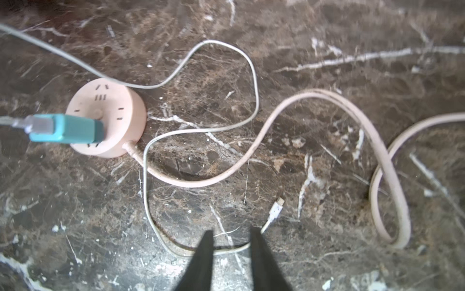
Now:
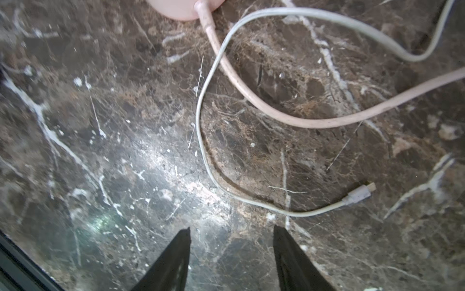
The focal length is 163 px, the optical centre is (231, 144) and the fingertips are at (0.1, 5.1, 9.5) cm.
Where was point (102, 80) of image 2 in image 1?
[74, 218]
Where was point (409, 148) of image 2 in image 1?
[284, 163]
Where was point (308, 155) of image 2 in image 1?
[228, 199]
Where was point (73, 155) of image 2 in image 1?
out of view
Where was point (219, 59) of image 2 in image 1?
[146, 169]
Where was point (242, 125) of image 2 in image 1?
[178, 201]
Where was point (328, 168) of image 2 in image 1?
[244, 201]
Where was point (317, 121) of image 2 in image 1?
[222, 174]
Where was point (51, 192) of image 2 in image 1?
out of view
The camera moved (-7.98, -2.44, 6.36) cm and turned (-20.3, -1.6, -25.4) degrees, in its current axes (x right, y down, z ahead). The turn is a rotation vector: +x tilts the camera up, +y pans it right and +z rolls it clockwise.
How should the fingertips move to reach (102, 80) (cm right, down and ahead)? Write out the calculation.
Same point in image 1: (74, 218)
Lens distortion: small
Without the rotation = (74, 218) rotated by (20.3, 1.6, 25.4) degrees = (82, 89)
Parallax in x = 82 - 102 = -20 px
Pixels from centre = 82 - 231 = -149 px
Depth = (focal length * move right - pixels from centre * move ahead) / parallax = (163 * (-7.98) - (-149) * 6.36) / (-20) = (-1300.74 - (-947.64)) / (-20) = -353.1 / (-20) = 17.7 cm
Right of the camera ≈ -14.1 cm
Down from the camera ≈ -6.5 cm
Offset = (right, down, depth) - fingertips = (-14.1, -6.5, 17.7) - (0.1, 5.1, 9.5) = (-14.2, -11.6, 8.2) cm
Between the fingers? no
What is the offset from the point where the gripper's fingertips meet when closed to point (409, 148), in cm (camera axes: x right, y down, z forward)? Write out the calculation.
Same point in image 1: (284, 163)
Lens distortion: small
Without the rotation = (284, 163) rotated by (20.3, 1.6, 25.4) degrees = (288, 129)
Parallax in x = 288 - 409 = -121 px
Pixels from centre = 288 - 231 = 57 px
Depth = (focal length * move right - pixels from centre * move ahead) / parallax = (163 * (-7.98) - 57 * 6.36) / (-121) = (-1300.74 - 362.52) / (-121) = -1663.26 / (-121) = 13.7 cm
Right of the camera = (x - centre x) * depth / focal length = (409 - 231) * 13.7 / 163 = 15.0 cm
Down from the camera = (y - centre y) * depth / focal length = (148 - 144) * 13.7 / 163 = 0.3 cm
Offset = (right, down, depth) - fingertips = (15.0, 0.3, 13.7) - (0.1, 5.1, 9.5) = (14.9, -4.8, 4.2) cm
Between the fingers? no
